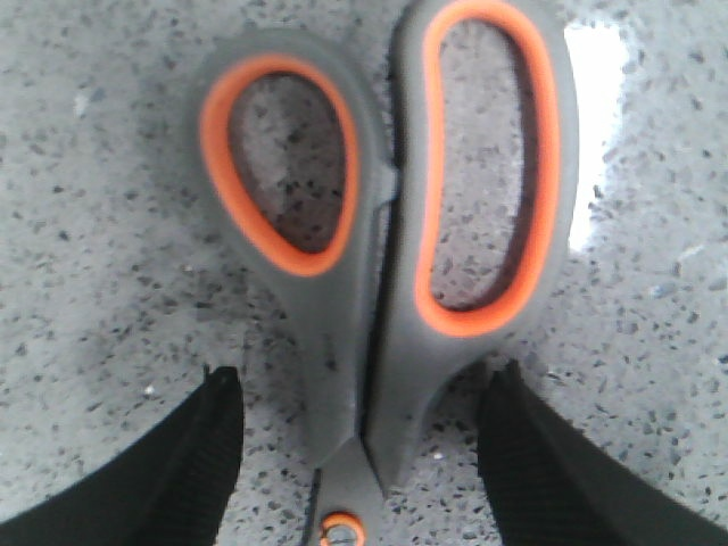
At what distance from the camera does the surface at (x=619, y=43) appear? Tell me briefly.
From the viewpoint of this photo, the surface at (x=619, y=43) is 111mm away.
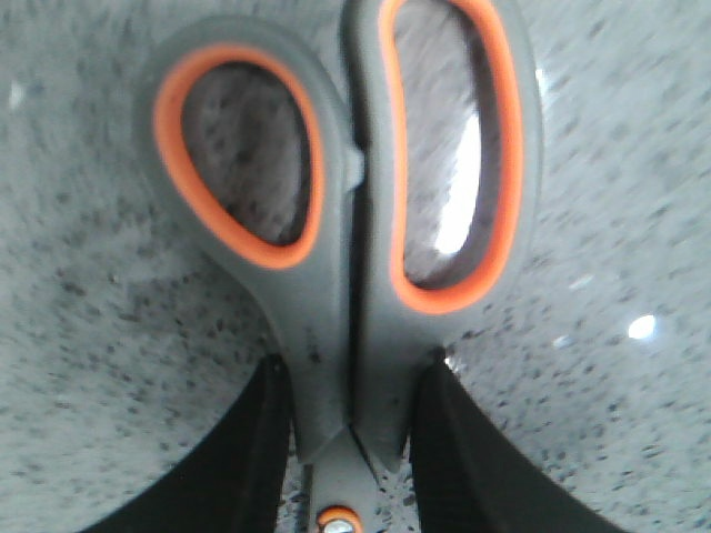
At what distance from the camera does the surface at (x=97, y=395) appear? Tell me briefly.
From the viewpoint of this photo, the surface at (x=97, y=395) is 130mm away.
